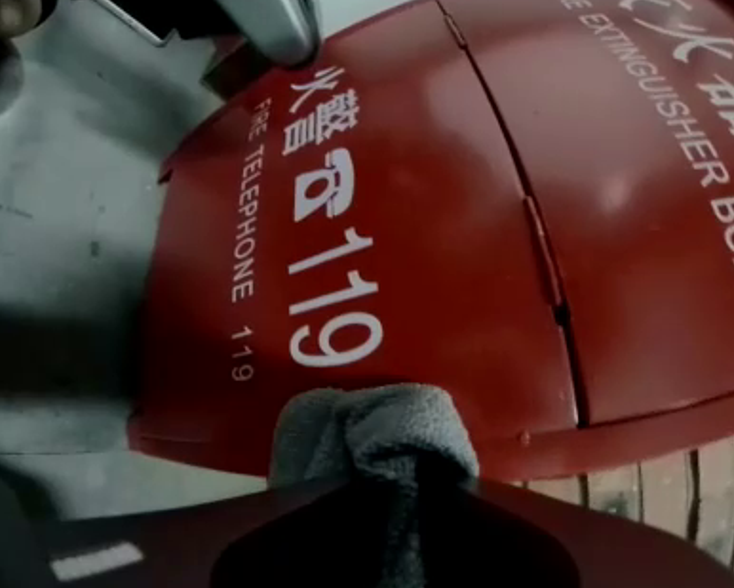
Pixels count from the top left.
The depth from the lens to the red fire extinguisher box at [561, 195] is 9.8 centimeters.
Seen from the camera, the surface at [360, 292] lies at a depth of 13.0 centimeters.
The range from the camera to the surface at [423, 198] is 12.7 centimeters.
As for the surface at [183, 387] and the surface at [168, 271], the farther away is the surface at [168, 271].
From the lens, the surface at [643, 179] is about 8.2 centimeters away.
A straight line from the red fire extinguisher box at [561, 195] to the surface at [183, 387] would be 24.7 centimeters long.
